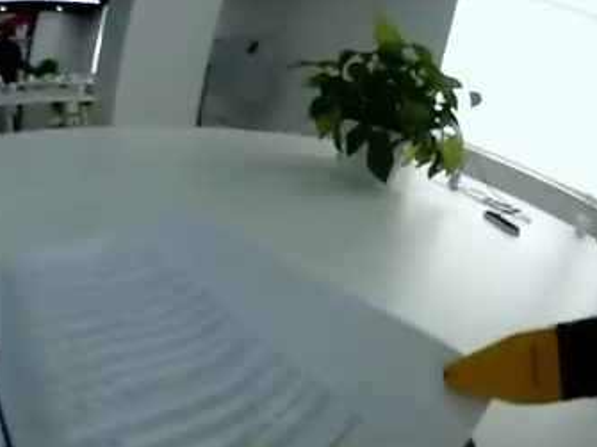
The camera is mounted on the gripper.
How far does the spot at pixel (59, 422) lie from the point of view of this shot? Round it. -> About 12 cm
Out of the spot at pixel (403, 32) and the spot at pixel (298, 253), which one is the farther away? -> The spot at pixel (403, 32)
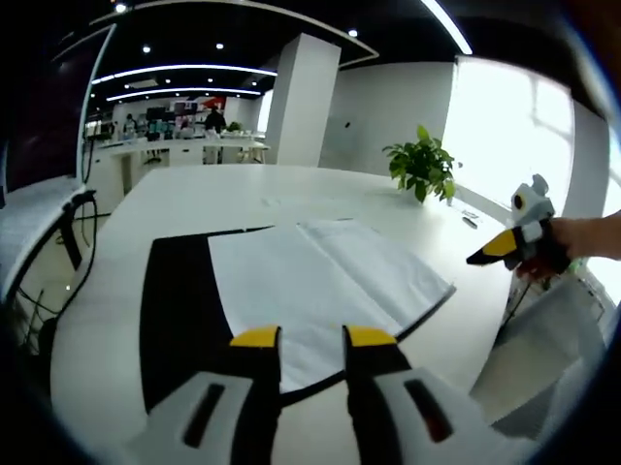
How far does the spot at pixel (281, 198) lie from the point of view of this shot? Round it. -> About 60 cm
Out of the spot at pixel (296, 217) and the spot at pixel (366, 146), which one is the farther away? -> The spot at pixel (366, 146)
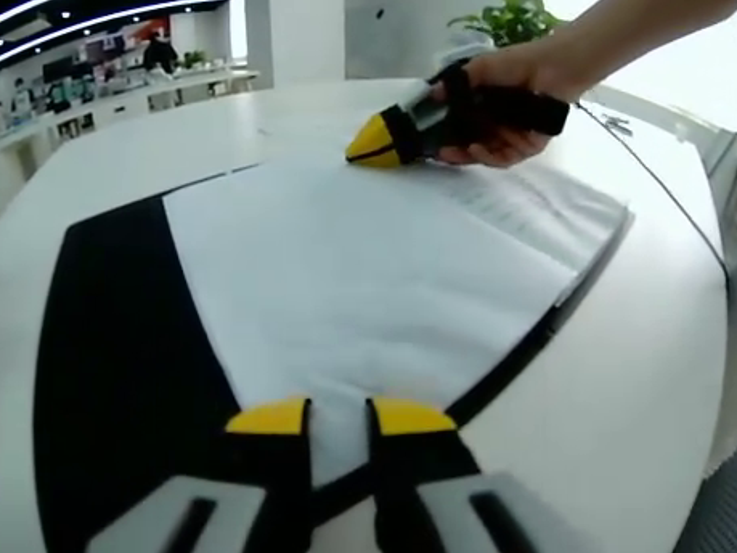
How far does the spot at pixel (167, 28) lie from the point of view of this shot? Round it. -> About 436 cm
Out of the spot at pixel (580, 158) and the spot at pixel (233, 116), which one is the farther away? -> The spot at pixel (233, 116)
